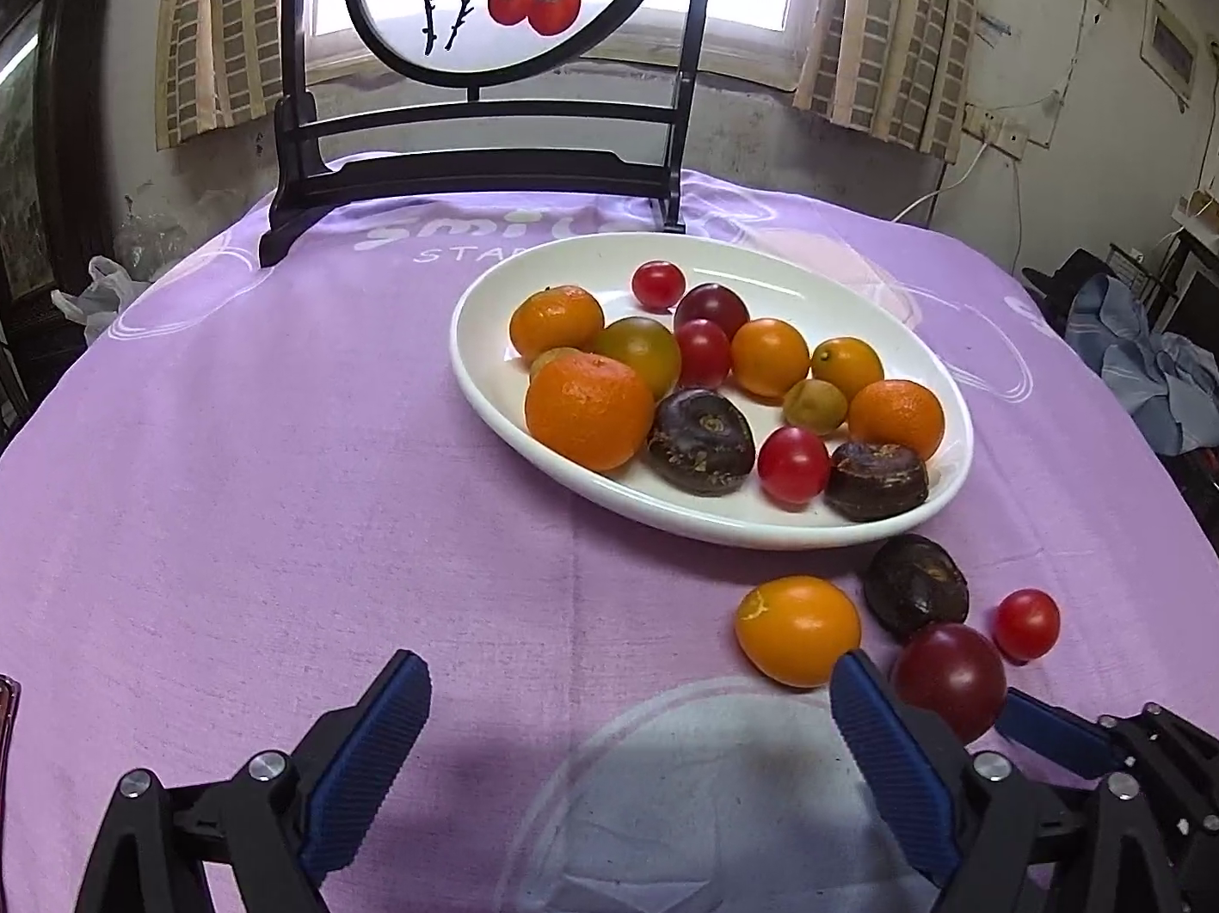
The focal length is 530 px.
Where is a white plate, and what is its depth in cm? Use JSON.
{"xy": [772, 287], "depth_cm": 31.2}
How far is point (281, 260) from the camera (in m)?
0.335
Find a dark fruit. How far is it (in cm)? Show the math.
Position in the image: (701, 443)
Endpoints: (652, 427), (756, 457)
Apparent span = √((756 − 652)² + (457 − 427)²) = 108 px
True span ≈ 4.0 cm
Distance from the camera = focal length × true span / apparent span = 530 × 4.0 / 108 = 19.6 cm
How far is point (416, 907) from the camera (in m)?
0.104
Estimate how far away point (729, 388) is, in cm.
24.8
